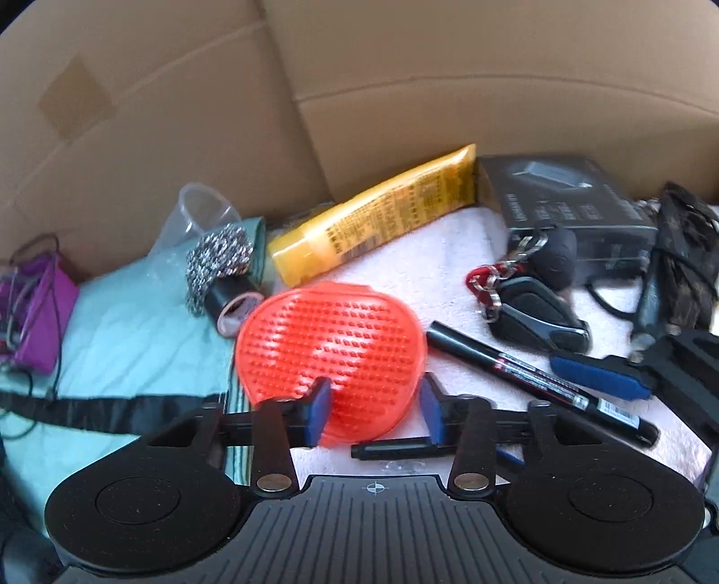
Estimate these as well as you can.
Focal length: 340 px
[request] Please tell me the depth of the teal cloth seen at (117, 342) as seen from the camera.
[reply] 9.5 inches.
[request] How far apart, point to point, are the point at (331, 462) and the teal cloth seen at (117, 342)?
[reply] 9.1 inches.
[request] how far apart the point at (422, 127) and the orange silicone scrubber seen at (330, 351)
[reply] 6.1 inches.
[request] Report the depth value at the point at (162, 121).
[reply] 7.2 inches.
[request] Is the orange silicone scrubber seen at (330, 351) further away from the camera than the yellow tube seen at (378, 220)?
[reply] No.
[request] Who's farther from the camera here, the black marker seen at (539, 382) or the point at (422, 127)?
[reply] The point at (422, 127).
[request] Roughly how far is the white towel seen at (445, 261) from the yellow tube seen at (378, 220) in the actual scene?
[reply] 2.0 inches.
